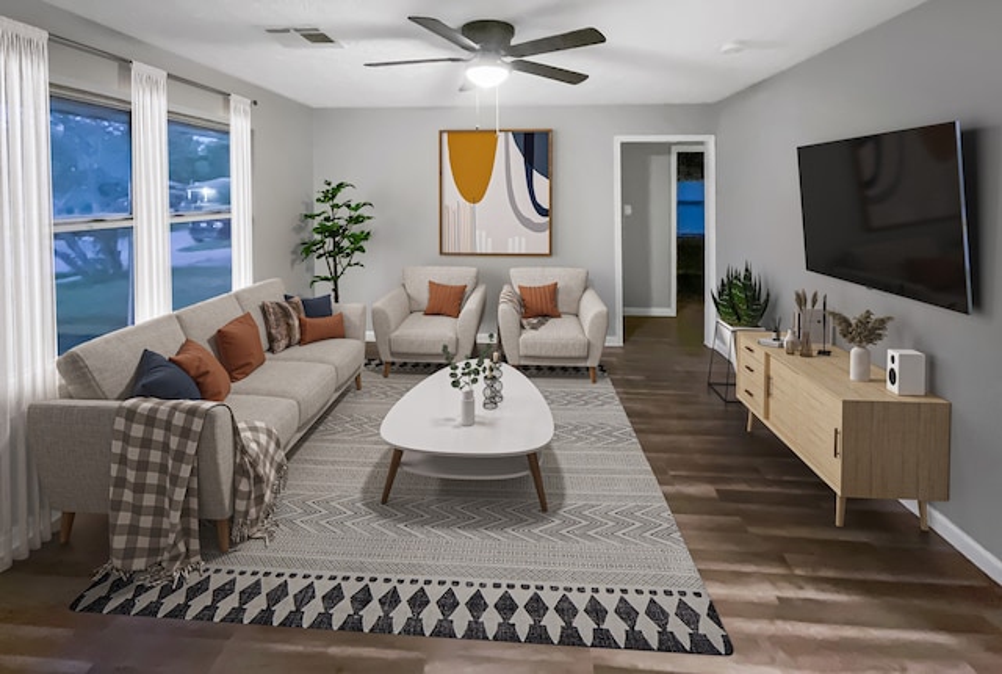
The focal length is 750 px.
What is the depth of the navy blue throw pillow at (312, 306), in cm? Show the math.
Edge pixels: (285, 300), (331, 299)
Actual size ≈ 35.9 cm
Size in the image = √((331 − 285)² + (300 − 299)²) = 46 px
Depth = focal length × actual size ÷ size in the image = 750 × 35.9 ÷ 46 = 585.3 cm
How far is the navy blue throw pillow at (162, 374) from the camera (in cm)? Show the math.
Edge pixels: (130, 392), (201, 392)
Actual size ≈ 32.9 cm
Size in the image = 201 − 130 = 71 px
Depth = focal length × actual size ÷ size in the image = 750 × 32.9 ÷ 71 = 347.5 cm
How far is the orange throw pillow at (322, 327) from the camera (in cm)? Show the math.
Edge pixels: (299, 331), (344, 326)
Actual size ≈ 33.9 cm
Size in the image = √((344 − 299)² + (331 − 326)²) = 45 px
Depth = focal length × actual size ÷ size in the image = 750 × 33.9 ÷ 45 = 565.0 cm
